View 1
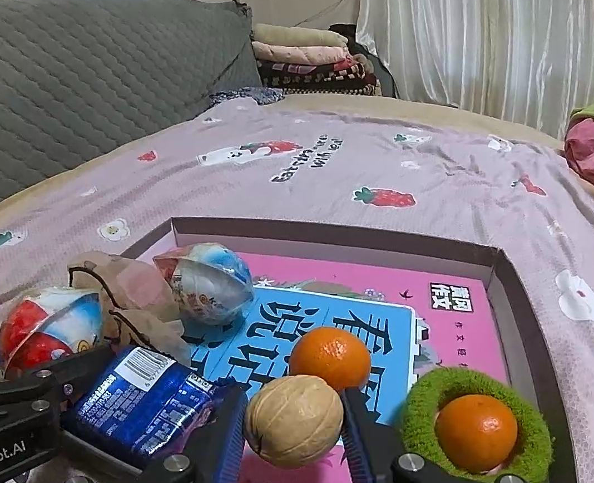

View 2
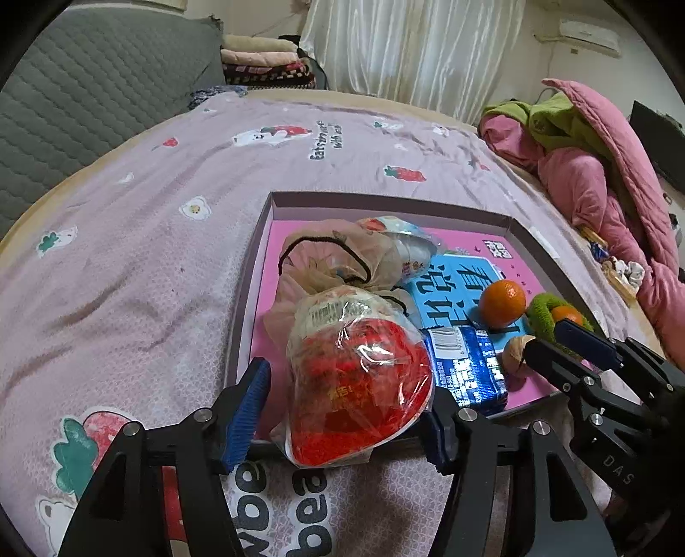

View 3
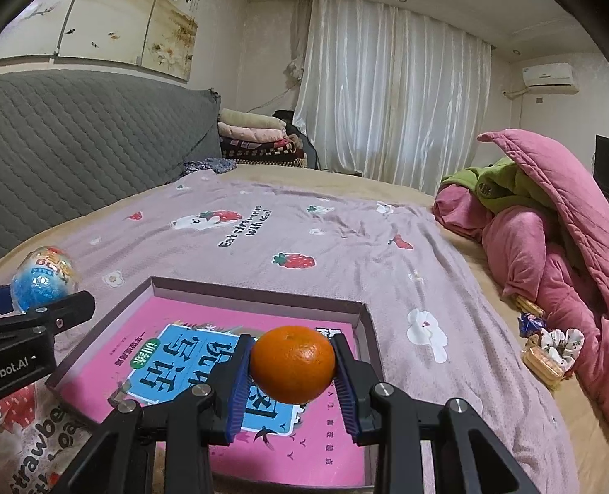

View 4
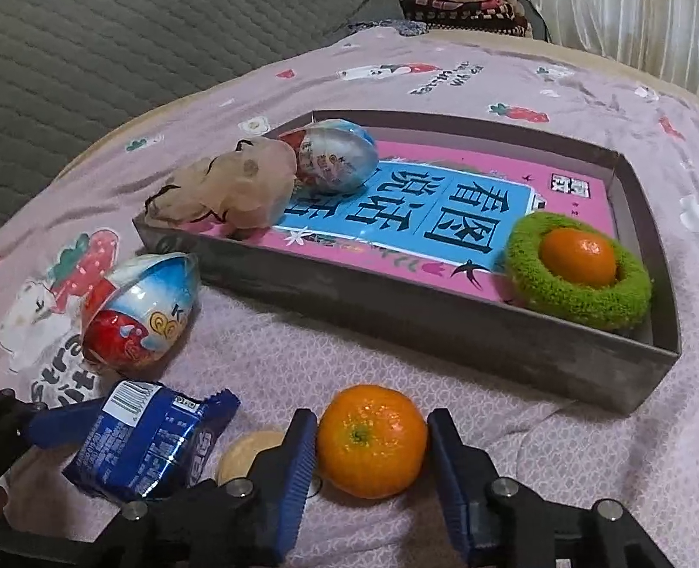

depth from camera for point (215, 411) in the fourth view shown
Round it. The image puts point (215, 411) in the fourth view shown at a depth of 13 cm.
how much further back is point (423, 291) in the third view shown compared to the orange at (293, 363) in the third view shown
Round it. Behind the orange at (293, 363) in the third view shown, at a greater camera distance, sits point (423, 291) in the third view shown, by 31 cm.
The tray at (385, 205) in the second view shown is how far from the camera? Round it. The range from the camera to the tray at (385, 205) in the second view shown is 27 cm.
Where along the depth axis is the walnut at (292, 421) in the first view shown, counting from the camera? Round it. Measured from the camera, the walnut at (292, 421) in the first view shown is 9 cm away.
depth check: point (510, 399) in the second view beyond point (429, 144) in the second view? No.
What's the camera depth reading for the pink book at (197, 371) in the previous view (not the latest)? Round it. The image puts the pink book at (197, 371) in the previous view (not the latest) at a depth of 21 cm.
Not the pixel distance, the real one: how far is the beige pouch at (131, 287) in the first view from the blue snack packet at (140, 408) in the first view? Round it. The 3D distance between the beige pouch at (131, 287) in the first view and the blue snack packet at (140, 408) in the first view comes to 7 cm.
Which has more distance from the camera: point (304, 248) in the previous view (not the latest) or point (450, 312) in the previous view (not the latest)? Measured from the camera, the farther of point (450, 312) in the previous view (not the latest) and point (304, 248) in the previous view (not the latest) is point (304, 248) in the previous view (not the latest).
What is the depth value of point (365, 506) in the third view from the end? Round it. From where the picture was taken, point (365, 506) in the third view from the end is about 10 cm away.
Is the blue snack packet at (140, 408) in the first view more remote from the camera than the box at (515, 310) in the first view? No.
